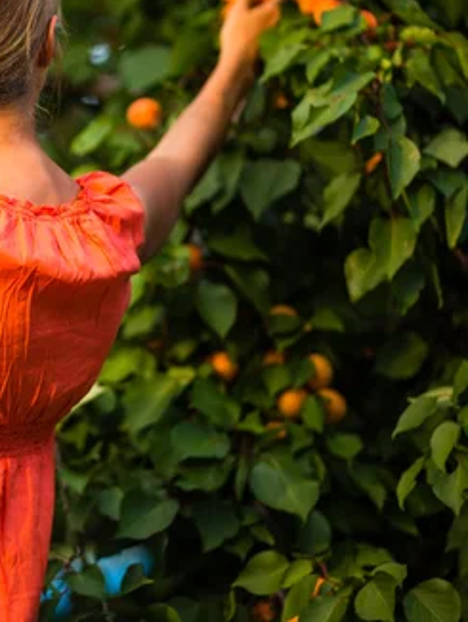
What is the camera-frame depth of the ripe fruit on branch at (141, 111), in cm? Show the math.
Edge pixels: (125, 113), (161, 113)
True size across the line of sight ≈ 6.5 cm
Size in pixels = 161 - 125 = 36 px
Focal length ≈ 3300 px
Distance = focal length * true size / size in pixels = 3300 * 6.5 / 36 = 595.8 cm
